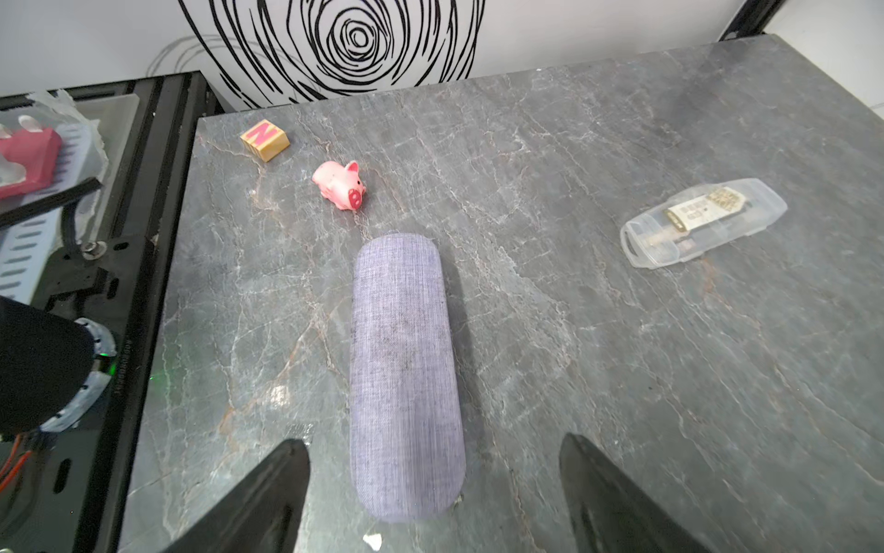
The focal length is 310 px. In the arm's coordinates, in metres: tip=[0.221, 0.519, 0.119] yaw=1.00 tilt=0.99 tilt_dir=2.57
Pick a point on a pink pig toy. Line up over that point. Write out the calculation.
Pink pig toy: at (341, 185)
Going straight down, the gripper lands at: (429, 456)
Offset right in the image: about -0.069 m
Offset up in the image: about 0.177 m
Image right, in the arm's axes = (cos(yaw), sin(yaw)) = (cos(1.00), sin(1.00)) = (0.540, 0.841)
Image up, in the arm's axes = (-sin(yaw), cos(yaw)) = (-0.841, 0.540)
Move = offset right * image right + offset up * image up = -0.069 * (0.540, 0.841) + 0.177 * (-0.841, 0.540) = (-0.186, 0.038) m
Target = tip + move = (0.221, 0.519) + (-0.186, 0.038) = (0.035, 0.557) m
Length of the move = sqrt((-0.186)^2 + 0.038^2) = 0.190 m
Lined up before moving (within 0.02 m)? 0.190 >= 0.02, so no
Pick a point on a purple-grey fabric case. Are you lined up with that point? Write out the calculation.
Purple-grey fabric case: at (402, 373)
Going straight down, the gripper lands at: (429, 456)
Offset right in the image: about -0.015 m
Offset up in the image: about 0.038 m
Image right, in the arm's axes = (cos(yaw), sin(yaw)) = (cos(1.00), sin(1.00)) = (0.540, 0.841)
Image up, in the arm's axes = (-sin(yaw), cos(yaw)) = (-0.841, 0.540)
Move = offset right * image right + offset up * image up = -0.015 * (0.540, 0.841) + 0.038 * (-0.841, 0.540) = (-0.040, 0.008) m
Target = tip + move = (0.221, 0.519) + (-0.040, 0.008) = (0.181, 0.527) m
Length of the move = sqrt((-0.040)^2 + 0.008^2) = 0.041 m
Lined up (within 0.02 m)? 0.041 >= 0.02, so no
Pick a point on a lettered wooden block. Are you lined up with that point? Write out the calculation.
Lettered wooden block: at (265, 139)
Going straight down, the gripper lands at: (429, 456)
Offset right in the image: about -0.151 m
Offset up in the image: about 0.244 m
Image right, in the arm's axes = (cos(yaw), sin(yaw)) = (cos(1.00), sin(1.00)) = (0.540, 0.841)
Image up, in the arm's axes = (-sin(yaw), cos(yaw)) = (-0.841, 0.540)
Move = offset right * image right + offset up * image up = -0.151 * (0.540, 0.841) + 0.244 * (-0.841, 0.540) = (-0.287, 0.005) m
Target = tip + move = (0.221, 0.519) + (-0.287, 0.005) = (-0.066, 0.524) m
Length of the move = sqrt((-0.287)^2 + 0.005^2) = 0.287 m
Lined up (within 0.02 m)? 0.287 >= 0.02, so no
